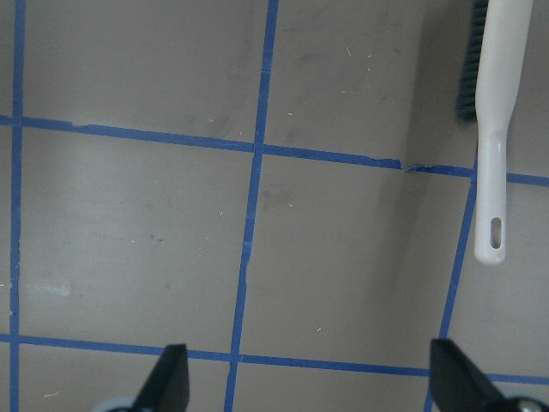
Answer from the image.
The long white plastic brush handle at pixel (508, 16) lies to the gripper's right.
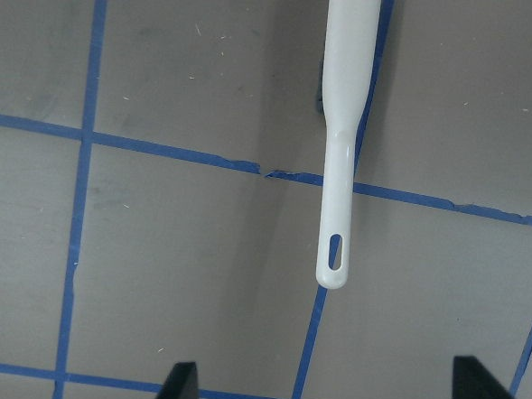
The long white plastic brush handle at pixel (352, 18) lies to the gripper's right.
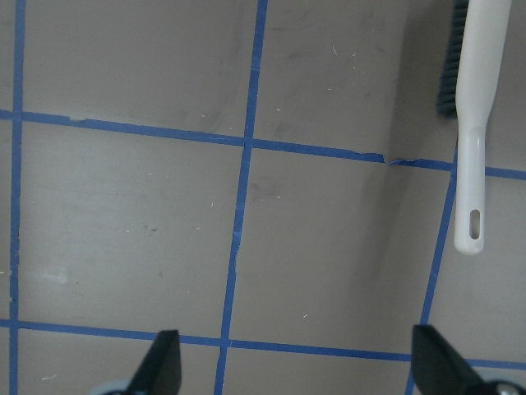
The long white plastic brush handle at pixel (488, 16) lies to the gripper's right.
